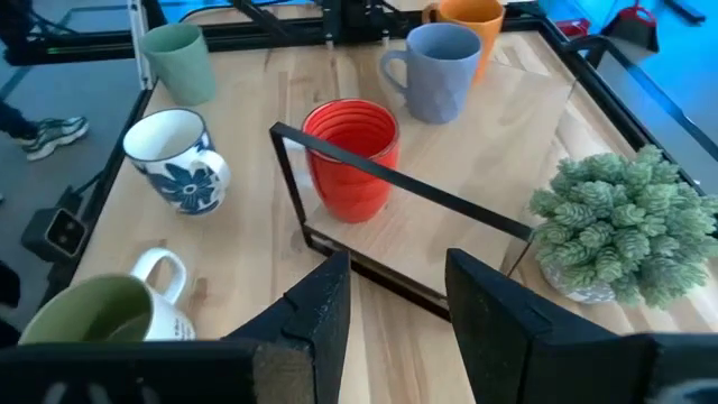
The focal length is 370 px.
Along the camera's left-right direction, which way would the pale cream ceramic mug at [108, 309] have to move to get farther from the blue-grey mug at [440, 101]: right or left?
Answer:
Left.
Is it true or false that the red-pink mug at [350, 122] lies on the side of the pale cream ceramic mug at [108, 309] opposite the right?
Answer:
False.
